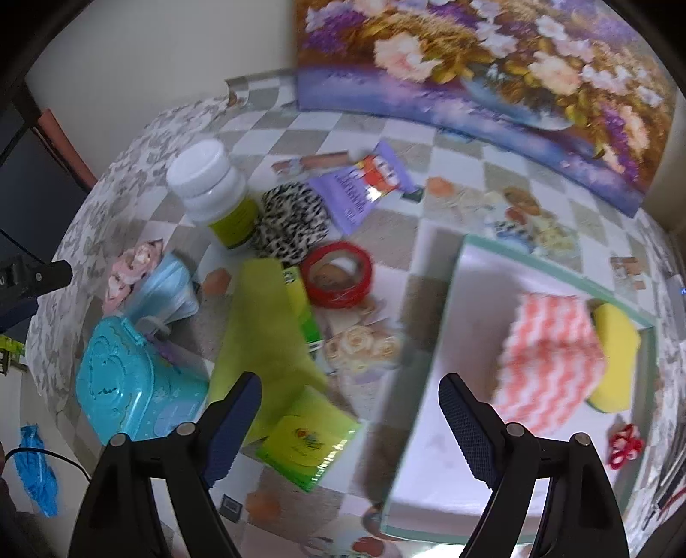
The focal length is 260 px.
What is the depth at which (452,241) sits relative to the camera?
0.735ft

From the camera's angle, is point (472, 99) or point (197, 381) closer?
point (197, 381)

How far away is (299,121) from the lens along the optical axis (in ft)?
1.016

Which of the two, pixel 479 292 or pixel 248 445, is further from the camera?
pixel 479 292

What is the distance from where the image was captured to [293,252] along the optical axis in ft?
0.709

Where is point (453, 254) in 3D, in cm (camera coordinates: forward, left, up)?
(21.9, -9.5, 4.3)

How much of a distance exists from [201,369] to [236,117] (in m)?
0.403

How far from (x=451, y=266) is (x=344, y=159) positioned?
0.170 meters

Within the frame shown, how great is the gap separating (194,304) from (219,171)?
4.61 inches

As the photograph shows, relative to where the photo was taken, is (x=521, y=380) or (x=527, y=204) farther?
(x=527, y=204)

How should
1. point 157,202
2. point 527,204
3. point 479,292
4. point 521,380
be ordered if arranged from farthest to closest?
1. point 157,202
2. point 527,204
3. point 479,292
4. point 521,380

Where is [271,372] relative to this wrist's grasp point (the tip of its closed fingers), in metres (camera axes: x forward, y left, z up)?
(0.045, 0.054, -0.013)

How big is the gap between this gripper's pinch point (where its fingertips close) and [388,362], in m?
0.070

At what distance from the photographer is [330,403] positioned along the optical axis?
0.546 feet

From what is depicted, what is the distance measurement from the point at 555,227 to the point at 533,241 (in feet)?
0.167

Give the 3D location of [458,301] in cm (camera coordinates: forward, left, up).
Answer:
(20.1, -9.0, 0.1)

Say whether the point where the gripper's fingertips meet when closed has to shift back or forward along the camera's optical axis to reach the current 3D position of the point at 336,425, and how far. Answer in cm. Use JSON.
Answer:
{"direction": "forward", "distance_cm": 2.9}

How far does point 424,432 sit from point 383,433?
0.030 m

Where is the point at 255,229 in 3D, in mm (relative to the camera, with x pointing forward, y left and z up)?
(218, 82, 64)

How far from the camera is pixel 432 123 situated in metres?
0.286

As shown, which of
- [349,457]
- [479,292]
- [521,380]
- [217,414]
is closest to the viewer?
[217,414]

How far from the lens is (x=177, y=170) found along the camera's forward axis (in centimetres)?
14.6

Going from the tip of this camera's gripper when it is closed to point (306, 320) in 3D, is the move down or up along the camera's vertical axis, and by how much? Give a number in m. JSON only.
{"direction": "up", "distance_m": 0.024}

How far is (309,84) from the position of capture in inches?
11.12

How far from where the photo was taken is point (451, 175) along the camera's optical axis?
0.252 meters

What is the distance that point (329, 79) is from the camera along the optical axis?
270mm

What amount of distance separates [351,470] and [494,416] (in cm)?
13.2
